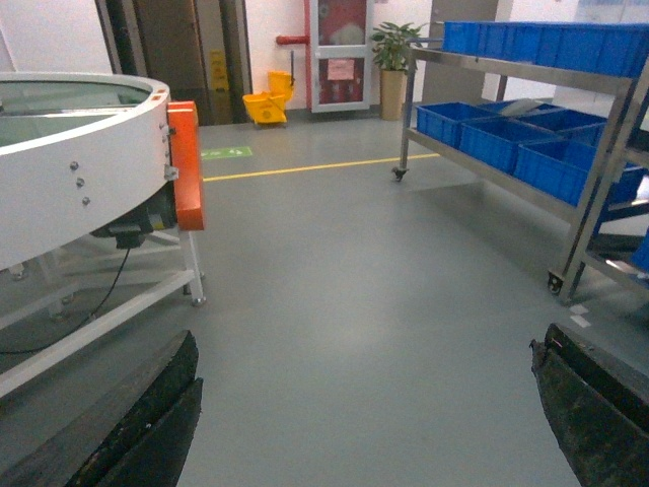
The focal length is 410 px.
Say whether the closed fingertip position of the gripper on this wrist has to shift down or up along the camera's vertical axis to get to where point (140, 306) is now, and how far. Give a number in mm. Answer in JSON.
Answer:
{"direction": "down", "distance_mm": 173}

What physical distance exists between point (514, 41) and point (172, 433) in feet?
7.679

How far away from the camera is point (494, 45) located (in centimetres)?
213.7

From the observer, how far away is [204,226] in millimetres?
1418

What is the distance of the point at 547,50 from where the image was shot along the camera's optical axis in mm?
1706

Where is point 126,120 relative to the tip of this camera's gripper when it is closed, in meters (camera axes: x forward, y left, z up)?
(0.986, 0.561, 0.378)

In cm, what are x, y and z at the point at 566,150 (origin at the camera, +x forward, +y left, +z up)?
(204.5, -116.8, 51.7)

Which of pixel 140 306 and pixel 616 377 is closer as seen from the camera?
pixel 616 377

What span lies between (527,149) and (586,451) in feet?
6.744

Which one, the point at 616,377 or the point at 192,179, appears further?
the point at 192,179

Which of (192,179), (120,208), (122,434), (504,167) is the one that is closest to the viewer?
(122,434)

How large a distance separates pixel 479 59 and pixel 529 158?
1.990 feet

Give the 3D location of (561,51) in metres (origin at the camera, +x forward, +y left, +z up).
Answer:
(1.643, -0.919, 0.818)

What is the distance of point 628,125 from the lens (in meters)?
1.379

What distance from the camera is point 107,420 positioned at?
0.071m

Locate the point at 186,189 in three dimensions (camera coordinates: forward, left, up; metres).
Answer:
(1.360, 0.490, 0.213)

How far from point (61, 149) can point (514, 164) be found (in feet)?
6.139

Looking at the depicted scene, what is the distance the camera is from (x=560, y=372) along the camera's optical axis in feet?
0.299

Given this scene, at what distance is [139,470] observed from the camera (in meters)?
0.073

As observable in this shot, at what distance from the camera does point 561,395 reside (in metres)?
0.098

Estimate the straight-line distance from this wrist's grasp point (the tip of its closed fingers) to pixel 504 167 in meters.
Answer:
2.183

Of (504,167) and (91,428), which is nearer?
(91,428)

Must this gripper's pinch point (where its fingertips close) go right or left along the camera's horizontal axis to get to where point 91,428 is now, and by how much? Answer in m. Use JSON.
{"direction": "left", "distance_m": 0.050}

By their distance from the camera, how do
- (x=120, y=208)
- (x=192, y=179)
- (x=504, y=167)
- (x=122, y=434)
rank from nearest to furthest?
(x=122, y=434)
(x=120, y=208)
(x=192, y=179)
(x=504, y=167)

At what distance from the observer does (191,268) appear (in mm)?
1658

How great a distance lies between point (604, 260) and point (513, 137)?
3.401 ft

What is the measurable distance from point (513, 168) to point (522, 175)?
0.280ft
